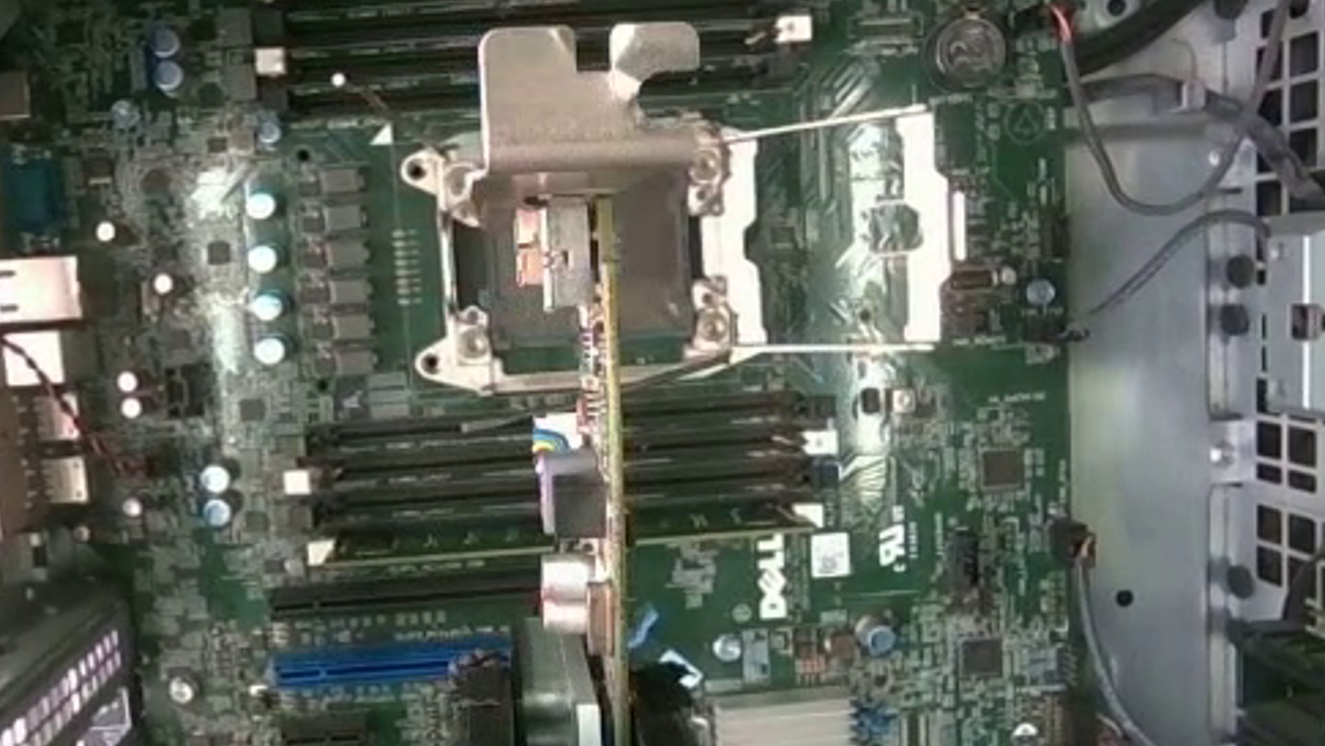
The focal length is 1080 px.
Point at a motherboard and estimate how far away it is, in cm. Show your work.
Location: (307, 342)
Edges: (19, 407), (1065, 366)
Size in the image = sqrt((1065 - 19)^2 + (407 - 366)^2) = 1047 px
Actual size: about 30.4 cm
Depth = focal length * actual size / size in the image = 1080 * 30.4 / 1047 = 31.4 cm
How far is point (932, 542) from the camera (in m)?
0.32
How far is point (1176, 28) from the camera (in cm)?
33.2
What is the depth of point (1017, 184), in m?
0.32
